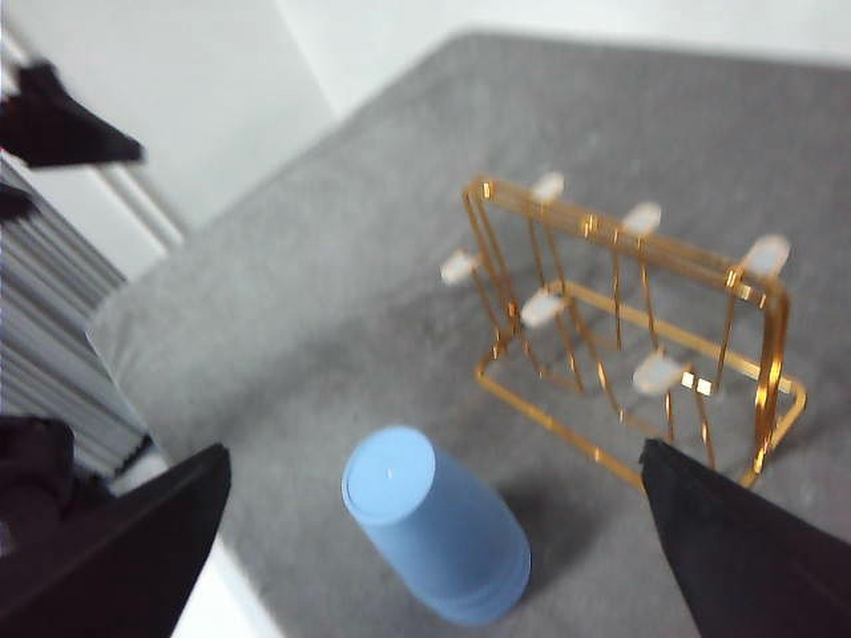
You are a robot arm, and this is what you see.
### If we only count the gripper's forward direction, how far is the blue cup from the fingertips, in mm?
160

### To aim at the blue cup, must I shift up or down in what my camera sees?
down

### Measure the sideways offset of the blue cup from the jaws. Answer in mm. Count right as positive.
+7

